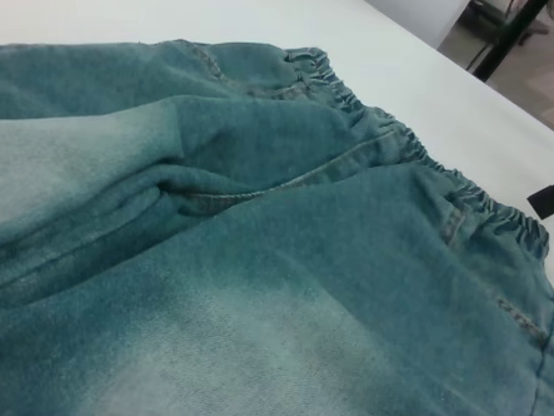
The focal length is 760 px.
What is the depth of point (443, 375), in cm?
36.1
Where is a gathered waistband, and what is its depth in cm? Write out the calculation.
Position in the image: (387, 128)
Endpoints: (288, 50), (546, 255)
Size in the image = sqrt((546 - 288)^2 + (255 - 50)^2) = 330 px
Actual size ≈ 22.3 cm
Distance from the camera = focal length * actual size / size in the image = 760 * 22.3 / 330 = 51.4 cm
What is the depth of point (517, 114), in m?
0.793
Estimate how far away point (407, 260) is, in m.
0.429
